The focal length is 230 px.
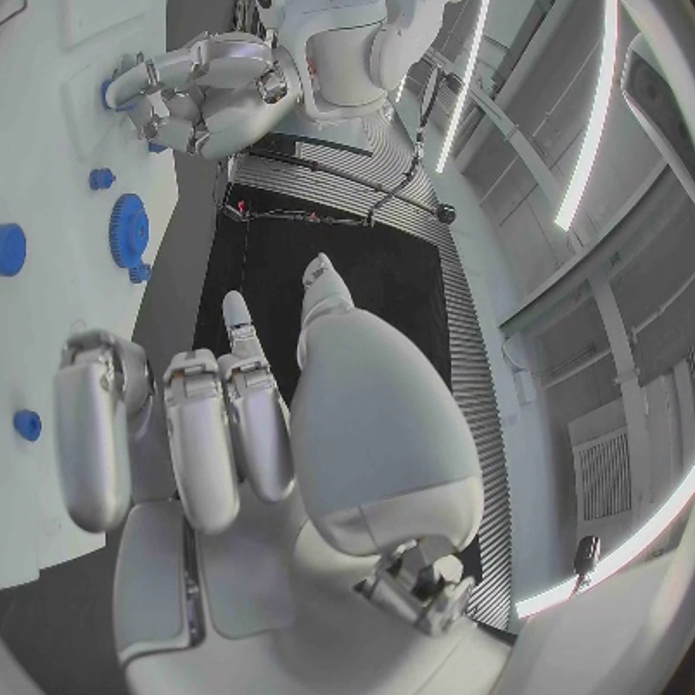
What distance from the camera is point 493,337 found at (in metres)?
1.736

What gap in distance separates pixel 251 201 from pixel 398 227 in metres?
0.892

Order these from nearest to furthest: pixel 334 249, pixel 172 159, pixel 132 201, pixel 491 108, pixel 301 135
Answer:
1. pixel 132 201
2. pixel 172 159
3. pixel 301 135
4. pixel 334 249
5. pixel 491 108

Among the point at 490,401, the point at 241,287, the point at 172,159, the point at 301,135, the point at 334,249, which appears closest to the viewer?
the point at 172,159

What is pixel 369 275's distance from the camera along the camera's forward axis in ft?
3.664

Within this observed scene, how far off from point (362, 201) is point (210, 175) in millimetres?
924

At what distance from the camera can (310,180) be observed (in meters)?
1.098

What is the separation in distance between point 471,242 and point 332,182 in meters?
1.631

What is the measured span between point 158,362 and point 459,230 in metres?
2.452

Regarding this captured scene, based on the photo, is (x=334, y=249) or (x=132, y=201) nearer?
(x=132, y=201)

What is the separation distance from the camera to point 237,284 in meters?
0.831

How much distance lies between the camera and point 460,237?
79.94 inches

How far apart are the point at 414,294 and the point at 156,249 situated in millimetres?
1179

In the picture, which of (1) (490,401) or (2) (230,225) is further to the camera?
(1) (490,401)

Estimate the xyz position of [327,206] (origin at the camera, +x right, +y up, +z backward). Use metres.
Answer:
(-0.087, 0.551, -1.053)

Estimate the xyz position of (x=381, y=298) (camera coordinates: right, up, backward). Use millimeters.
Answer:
(165, 190, -1121)

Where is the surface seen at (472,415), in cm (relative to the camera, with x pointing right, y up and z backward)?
(75.7, -33.3, -129.6)

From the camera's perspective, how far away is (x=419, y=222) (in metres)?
1.504

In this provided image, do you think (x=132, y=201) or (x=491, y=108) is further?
(x=491, y=108)

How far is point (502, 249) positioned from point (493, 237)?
0.523 feet

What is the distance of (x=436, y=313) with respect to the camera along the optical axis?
4.215 feet

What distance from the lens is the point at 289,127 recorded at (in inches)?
20.72

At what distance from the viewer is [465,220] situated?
2.230m
